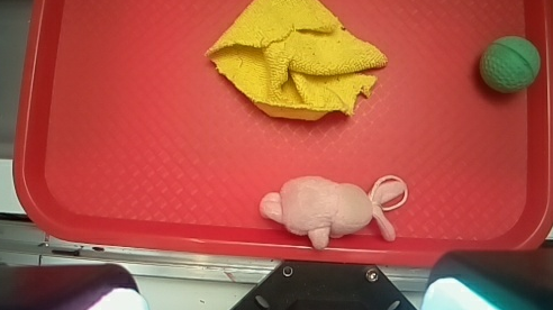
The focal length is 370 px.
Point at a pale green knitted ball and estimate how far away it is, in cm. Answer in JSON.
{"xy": [511, 65], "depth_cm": 25.9}
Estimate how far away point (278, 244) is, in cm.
27.1
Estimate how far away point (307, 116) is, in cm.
28.6
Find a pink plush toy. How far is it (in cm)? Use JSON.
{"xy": [329, 209], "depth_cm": 25.0}
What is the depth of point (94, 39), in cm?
30.2
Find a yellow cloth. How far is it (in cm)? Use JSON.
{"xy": [295, 52], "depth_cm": 28.4}
